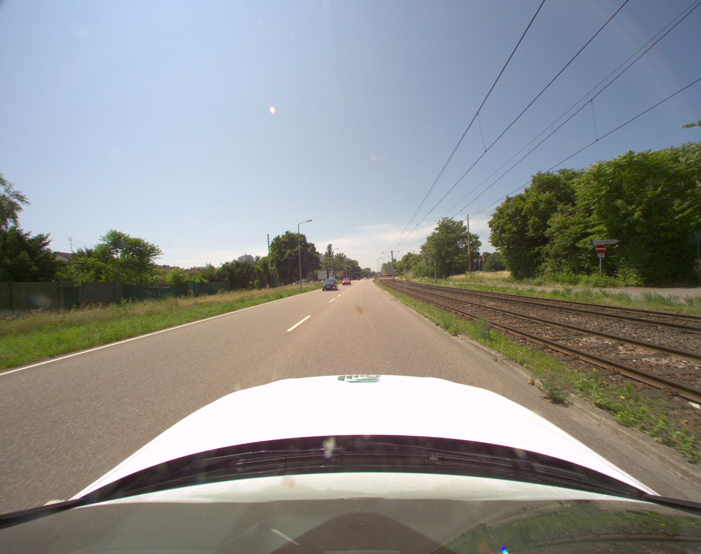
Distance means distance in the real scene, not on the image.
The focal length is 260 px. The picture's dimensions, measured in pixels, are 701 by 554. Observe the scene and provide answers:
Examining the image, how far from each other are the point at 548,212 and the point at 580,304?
61.9 feet

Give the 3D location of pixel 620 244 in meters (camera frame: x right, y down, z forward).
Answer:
(18.74, -2.17, 18.54)

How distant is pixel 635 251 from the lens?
17.5m

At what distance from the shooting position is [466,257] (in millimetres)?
51538

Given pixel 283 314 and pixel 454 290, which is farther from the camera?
pixel 454 290

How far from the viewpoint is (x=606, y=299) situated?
10.6 metres

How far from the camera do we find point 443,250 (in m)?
52.6

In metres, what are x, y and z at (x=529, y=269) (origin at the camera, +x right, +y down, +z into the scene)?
(18.33, -0.65, 27.63)

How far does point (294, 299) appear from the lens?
2090 cm

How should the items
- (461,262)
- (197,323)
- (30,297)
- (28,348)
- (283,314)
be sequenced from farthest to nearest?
(461,262), (30,297), (283,314), (197,323), (28,348)

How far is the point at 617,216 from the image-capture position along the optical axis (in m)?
17.7

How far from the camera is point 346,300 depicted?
18.2 m

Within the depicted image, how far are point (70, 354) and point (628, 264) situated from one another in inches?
1101

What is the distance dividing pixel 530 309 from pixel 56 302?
2509 centimetres

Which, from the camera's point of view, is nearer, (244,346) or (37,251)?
(244,346)

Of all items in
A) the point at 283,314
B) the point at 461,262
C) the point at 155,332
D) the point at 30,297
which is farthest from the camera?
the point at 461,262

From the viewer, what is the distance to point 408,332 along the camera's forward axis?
7.25 m

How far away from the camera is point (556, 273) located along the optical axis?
22.9 m

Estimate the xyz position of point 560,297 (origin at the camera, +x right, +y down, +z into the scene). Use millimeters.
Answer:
(10111, 1087, 12940)

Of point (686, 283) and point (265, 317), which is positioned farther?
point (686, 283)

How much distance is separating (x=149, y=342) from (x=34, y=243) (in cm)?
1899

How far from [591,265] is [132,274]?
3882cm

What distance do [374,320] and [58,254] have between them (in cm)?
2292
